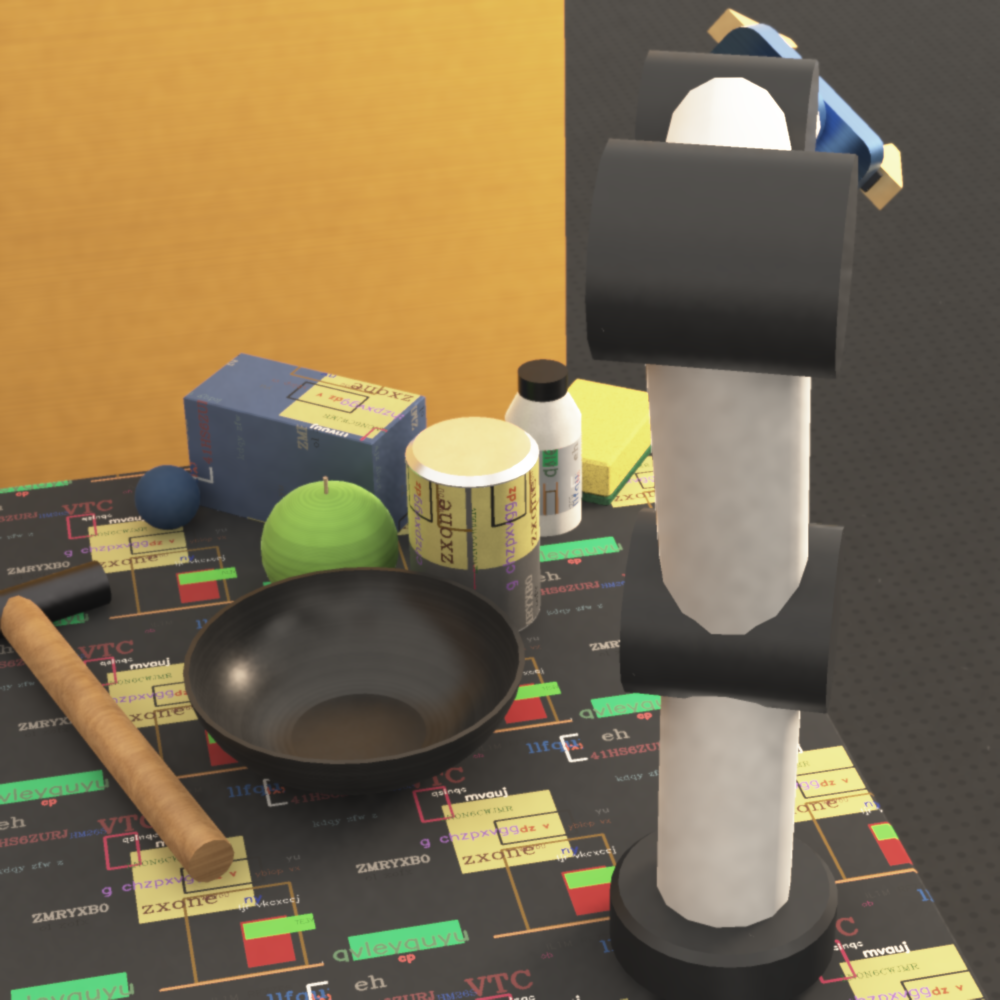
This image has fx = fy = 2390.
**the depth at point 770,217? (Unit: cm)**
82 centimeters

**What distance is the ball located at 167,497 from the camera at? (Unit: cm)**
144 centimeters

**how far away is the bowl located at 354,678 from the camera in this shot
(Unit: cm)**
132 centimeters

**What's the camera depth reading for point 468,710? (Unit: cm)**
128 centimeters

